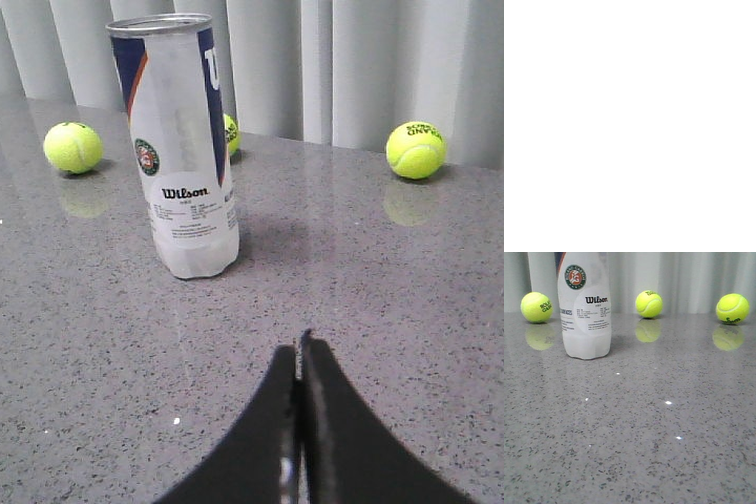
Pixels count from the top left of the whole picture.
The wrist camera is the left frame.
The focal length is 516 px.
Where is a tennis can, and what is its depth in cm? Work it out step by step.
Location: (178, 147)
Opposite edges: (134, 153), (226, 140)
Span in the image = √((226 - 134)² + (153 - 140)²) = 93 px
Physical span ≈ 7.0 cm
Depth = focal length × physical span / span in the image = 516 × 7.0 / 93 = 38.8 cm
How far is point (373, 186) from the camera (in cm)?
62.3
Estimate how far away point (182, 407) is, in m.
0.331
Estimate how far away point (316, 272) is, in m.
0.463
